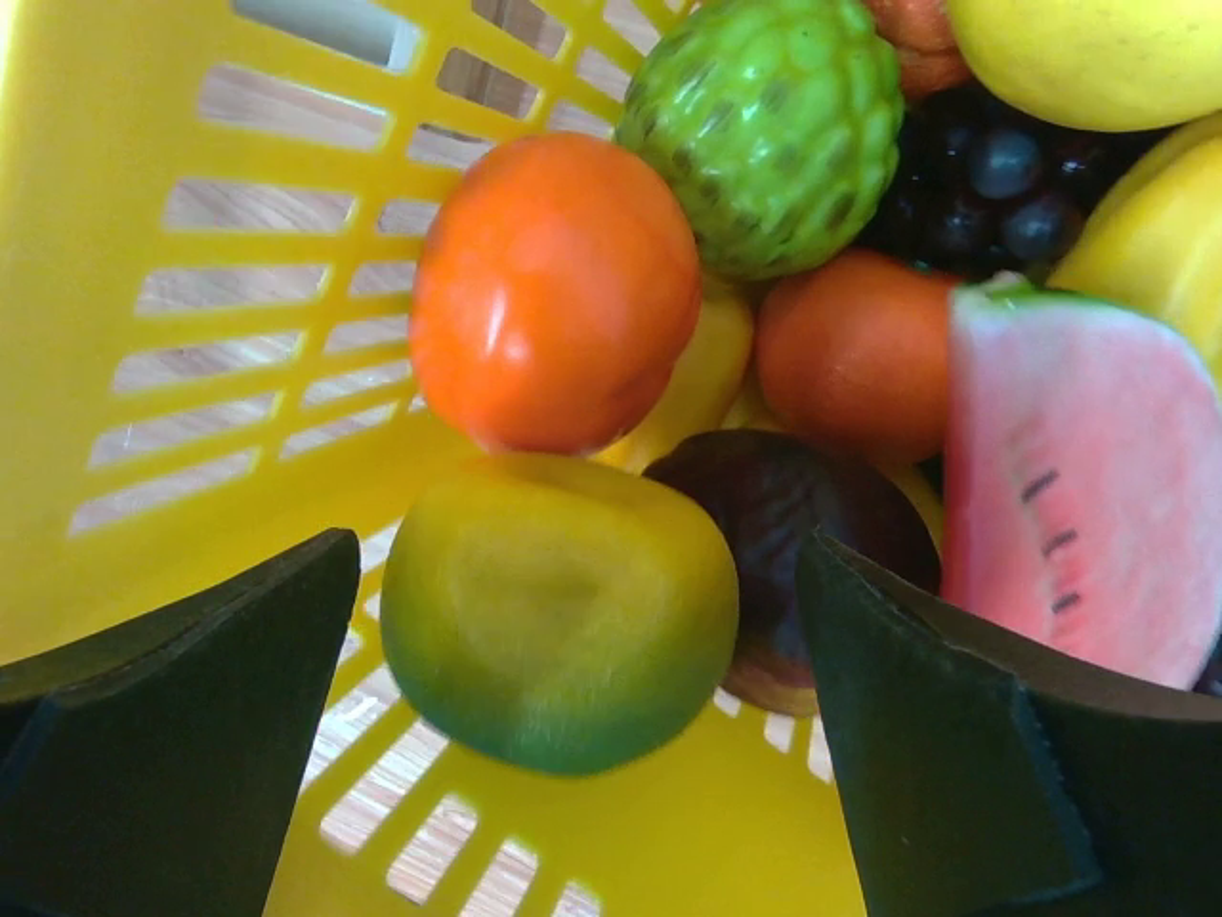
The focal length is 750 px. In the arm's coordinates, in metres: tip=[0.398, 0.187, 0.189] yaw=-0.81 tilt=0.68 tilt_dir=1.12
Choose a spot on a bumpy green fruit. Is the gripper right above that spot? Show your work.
Bumpy green fruit: pixel (766, 106)
Where the gripper would land: (573, 551)
Gap right in the image: about 0.030 m
Gap up in the image: about 0.092 m
Image right, in the arm's axes = (cos(yaw), sin(yaw)) = (cos(-0.81), sin(-0.81)) = (0.689, -0.724)
Image up, in the arm's axes = (-sin(yaw), cos(yaw)) = (0.724, 0.689)
Move = gap right * image right + gap up * image up = 0.030 * (0.689, -0.724) + 0.092 * (0.724, 0.689) = (0.087, 0.042) m
Goal = tip + move = (0.398, 0.187) + (0.087, 0.042) = (0.485, 0.229) m
Length of the move = sqrt(0.087^2 + 0.042^2) = 0.097 m
Lined up (within 0.02 m)? 0.097 >= 0.02, so no
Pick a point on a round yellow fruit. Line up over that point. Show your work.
Round yellow fruit: pixel (562, 591)
Where the gripper would land: (573, 551)
Gap right in the image: about 0.004 m
Gap up in the image: about 0.000 m
Image right, in the arm's axes = (cos(yaw), sin(yaw)) = (cos(-0.81), sin(-0.81)) = (0.689, -0.724)
Image up, in the arm's axes = (-sin(yaw), cos(yaw)) = (0.724, 0.689)
Move = gap right * image right + gap up * image up = 0.004 * (0.689, -0.724) + 0.000 * (0.724, 0.689) = (0.003, -0.003) m
Goal = tip + move = (0.398, 0.187) + (0.003, -0.003) = (0.401, 0.184) m
Length of the move = sqrt(0.003^2 + (-0.003)^2) = 0.004 m
Already lined up (within 0.02 m)? 0.004 < 0.02, so yes
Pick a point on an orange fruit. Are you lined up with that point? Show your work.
Orange fruit: pixel (558, 277)
Where the gripper would land: (573, 551)
Gap right in the image: about -0.007 m
Gap up in the image: about 0.054 m
Image right, in the arm's axes = (cos(yaw), sin(yaw)) = (cos(-0.81), sin(-0.81)) = (0.689, -0.724)
Image up, in the arm's axes = (-sin(yaw), cos(yaw)) = (0.724, 0.689)
Move = gap right * image right + gap up * image up = -0.007 * (0.689, -0.724) + 0.054 * (0.724, 0.689) = (0.034, 0.042) m
Goal = tip + move = (0.398, 0.187) + (0.034, 0.042) = (0.432, 0.229) m
Length of the move = sqrt(0.034^2 + 0.042^2) = 0.054 m
Lined up (within 0.02 m)? 0.054 >= 0.02, so no
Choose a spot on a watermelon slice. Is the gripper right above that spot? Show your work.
Watermelon slice: pixel (1083, 438)
Where the gripper would land: (573, 551)
Gap right in the image: about 0.098 m
Gap up in the image: about 0.023 m
Image right, in the arm's axes = (cos(yaw), sin(yaw)) = (cos(-0.81), sin(-0.81)) = (0.689, -0.724)
Image up, in the arm's axes = (-sin(yaw), cos(yaw)) = (0.724, 0.689)
Move = gap right * image right + gap up * image up = 0.098 * (0.689, -0.724) + 0.023 * (0.724, 0.689) = (0.084, -0.055) m
Goal = tip + move = (0.398, 0.187) + (0.084, -0.055) = (0.482, 0.132) m
Length of the move = sqrt(0.084^2 + (-0.055)^2) = 0.100 m
Lined up (within 0.02 m)? 0.100 >= 0.02, so no
